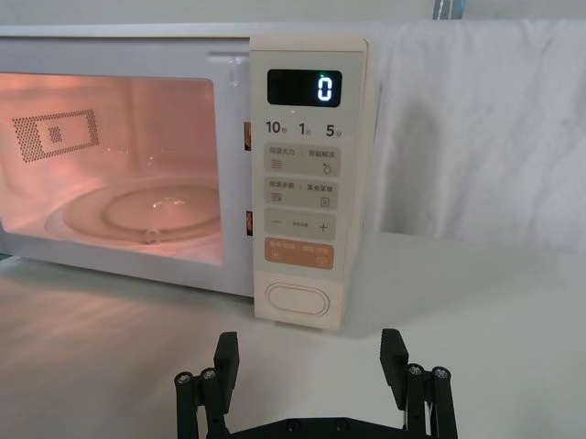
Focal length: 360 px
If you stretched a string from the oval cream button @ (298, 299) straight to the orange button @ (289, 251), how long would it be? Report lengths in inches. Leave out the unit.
1.9
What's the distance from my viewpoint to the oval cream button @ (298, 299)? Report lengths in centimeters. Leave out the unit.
31.9
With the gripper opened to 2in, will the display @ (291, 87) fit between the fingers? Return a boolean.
True
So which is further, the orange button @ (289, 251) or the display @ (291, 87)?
orange button
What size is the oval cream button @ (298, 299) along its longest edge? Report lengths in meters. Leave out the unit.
0.057
